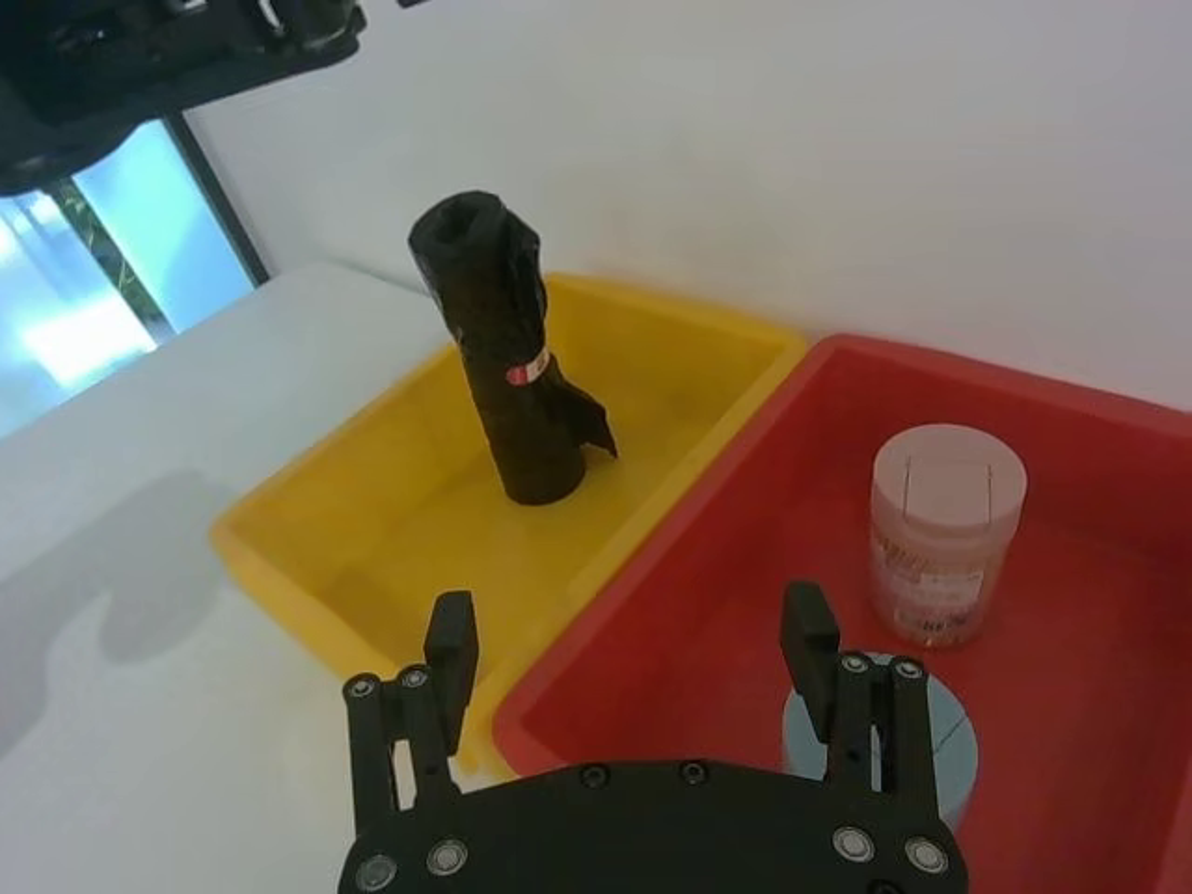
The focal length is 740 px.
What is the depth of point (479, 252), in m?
0.285
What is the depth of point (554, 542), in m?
0.375
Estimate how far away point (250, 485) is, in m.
0.465
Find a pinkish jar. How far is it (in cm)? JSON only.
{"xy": [945, 529], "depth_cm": 24.2}
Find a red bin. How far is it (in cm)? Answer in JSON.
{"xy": [634, 643], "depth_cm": 27.3}
